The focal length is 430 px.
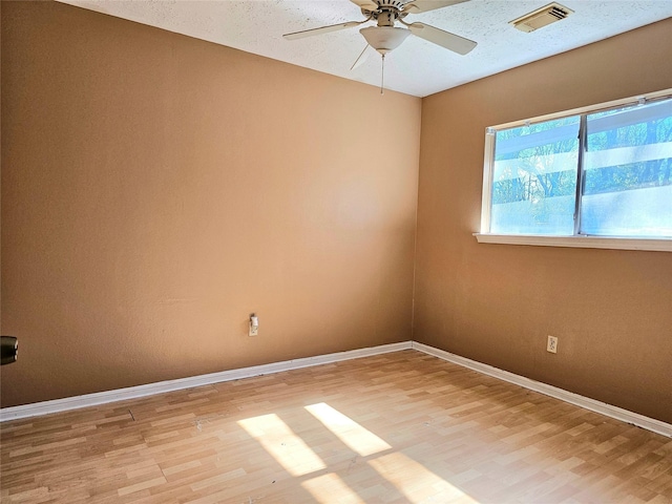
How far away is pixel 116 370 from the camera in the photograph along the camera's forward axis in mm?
2693

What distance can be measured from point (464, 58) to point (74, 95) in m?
2.55

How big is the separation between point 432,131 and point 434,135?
0.17ft

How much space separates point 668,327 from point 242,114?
2990mm

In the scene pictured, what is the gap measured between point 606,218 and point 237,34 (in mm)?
2647

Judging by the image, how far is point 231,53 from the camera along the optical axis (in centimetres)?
298

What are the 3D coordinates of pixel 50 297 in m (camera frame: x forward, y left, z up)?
(2.48, 1.66, -0.27)

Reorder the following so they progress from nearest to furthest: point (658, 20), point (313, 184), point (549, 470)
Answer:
point (549, 470) → point (658, 20) → point (313, 184)

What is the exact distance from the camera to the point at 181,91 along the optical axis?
282cm

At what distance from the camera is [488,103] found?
343 centimetres

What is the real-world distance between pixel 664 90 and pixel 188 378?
3426 millimetres

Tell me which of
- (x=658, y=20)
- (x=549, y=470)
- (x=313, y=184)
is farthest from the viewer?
(x=313, y=184)

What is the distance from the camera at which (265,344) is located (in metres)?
3.27

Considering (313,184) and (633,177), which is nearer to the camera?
(633,177)

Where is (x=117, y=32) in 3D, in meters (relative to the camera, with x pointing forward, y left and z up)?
(2.58, 1.33, 1.33)

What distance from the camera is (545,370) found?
9.91 feet

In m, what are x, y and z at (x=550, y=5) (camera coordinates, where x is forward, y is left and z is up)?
(2.28, -1.15, 1.32)

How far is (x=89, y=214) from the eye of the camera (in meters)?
2.56

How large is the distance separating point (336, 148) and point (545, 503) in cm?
274

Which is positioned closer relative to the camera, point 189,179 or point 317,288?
point 189,179

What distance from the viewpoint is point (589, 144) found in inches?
111

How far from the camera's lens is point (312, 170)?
11.2ft

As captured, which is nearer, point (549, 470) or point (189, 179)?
point (549, 470)
